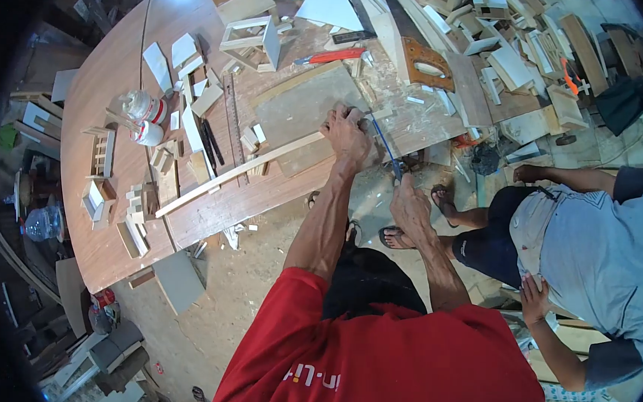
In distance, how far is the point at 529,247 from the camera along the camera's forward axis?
0.415m

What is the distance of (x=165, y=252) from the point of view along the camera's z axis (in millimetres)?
537

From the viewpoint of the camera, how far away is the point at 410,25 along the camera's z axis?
436 mm

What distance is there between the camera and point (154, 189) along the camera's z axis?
536mm

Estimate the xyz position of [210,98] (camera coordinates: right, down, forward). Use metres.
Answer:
(-0.293, -0.263, 0.505)

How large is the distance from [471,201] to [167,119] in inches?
63.63

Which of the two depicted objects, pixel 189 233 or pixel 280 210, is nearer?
pixel 189 233

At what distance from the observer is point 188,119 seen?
50.1cm

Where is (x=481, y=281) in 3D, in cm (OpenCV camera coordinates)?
(112.7, 57.5, 128.0)

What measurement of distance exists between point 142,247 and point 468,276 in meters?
1.771

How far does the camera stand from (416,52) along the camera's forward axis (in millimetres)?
432

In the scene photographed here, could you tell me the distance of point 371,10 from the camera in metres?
0.462

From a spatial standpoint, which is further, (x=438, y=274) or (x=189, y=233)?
(x=189, y=233)

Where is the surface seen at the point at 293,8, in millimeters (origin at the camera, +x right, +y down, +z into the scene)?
(-98, -559, 491)

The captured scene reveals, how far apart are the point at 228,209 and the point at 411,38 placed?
612 mm

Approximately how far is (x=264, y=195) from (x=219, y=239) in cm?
97.9

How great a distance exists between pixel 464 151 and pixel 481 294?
1075 millimetres

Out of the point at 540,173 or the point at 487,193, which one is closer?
the point at 540,173

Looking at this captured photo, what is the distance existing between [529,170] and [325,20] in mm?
858

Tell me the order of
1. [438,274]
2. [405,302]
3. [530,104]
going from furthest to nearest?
[530,104] → [405,302] → [438,274]

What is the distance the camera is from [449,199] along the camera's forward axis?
126.4cm

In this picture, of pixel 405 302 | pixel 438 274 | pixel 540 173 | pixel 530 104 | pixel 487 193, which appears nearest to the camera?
pixel 438 274

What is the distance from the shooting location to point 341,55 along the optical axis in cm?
47.3
